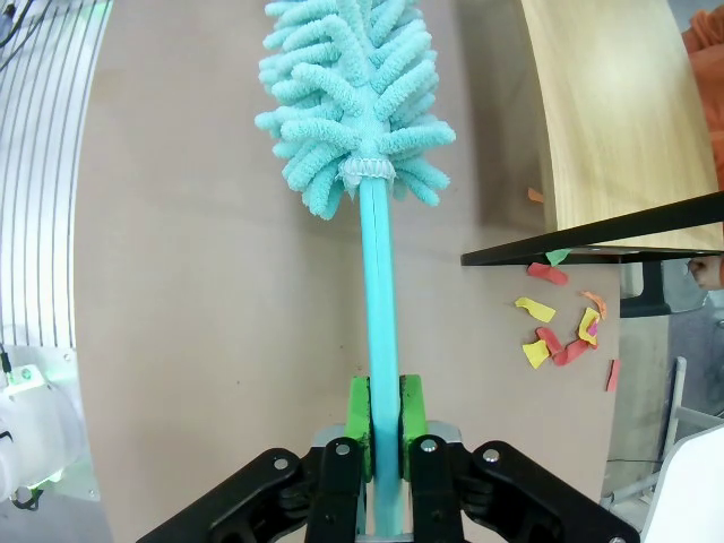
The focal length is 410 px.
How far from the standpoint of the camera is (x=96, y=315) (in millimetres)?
348

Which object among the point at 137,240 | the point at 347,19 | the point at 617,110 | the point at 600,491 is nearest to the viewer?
the point at 347,19

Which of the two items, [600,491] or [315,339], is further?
[600,491]

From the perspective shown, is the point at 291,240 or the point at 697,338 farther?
the point at 697,338

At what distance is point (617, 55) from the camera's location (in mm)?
238

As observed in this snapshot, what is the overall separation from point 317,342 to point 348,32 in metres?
0.294

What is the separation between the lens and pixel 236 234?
1.200 feet

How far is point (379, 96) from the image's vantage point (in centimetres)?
12.2

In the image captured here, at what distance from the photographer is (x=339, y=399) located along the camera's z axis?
376 millimetres

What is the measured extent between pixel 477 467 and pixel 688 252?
0.289 metres

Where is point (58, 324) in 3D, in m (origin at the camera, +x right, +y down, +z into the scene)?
(-0.432, 0.060, 0.469)

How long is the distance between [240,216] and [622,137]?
0.329 meters

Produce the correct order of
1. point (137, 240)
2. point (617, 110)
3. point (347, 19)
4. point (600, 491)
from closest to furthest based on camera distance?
point (347, 19)
point (617, 110)
point (137, 240)
point (600, 491)

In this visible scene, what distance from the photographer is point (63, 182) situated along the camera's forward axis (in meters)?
0.471

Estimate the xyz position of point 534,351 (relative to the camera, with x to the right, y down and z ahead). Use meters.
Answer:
(0.182, 0.072, 0.394)

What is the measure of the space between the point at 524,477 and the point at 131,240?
385mm

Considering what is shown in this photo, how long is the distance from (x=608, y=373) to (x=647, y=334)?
3.928 ft

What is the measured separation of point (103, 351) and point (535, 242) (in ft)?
1.301

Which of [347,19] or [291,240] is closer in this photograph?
[347,19]

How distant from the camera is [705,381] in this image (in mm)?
1332

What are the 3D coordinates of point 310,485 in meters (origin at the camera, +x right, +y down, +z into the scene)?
(-0.013, 0.054, 0.098)

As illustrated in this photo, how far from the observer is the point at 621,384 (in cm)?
126.7

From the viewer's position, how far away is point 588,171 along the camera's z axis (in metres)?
0.232
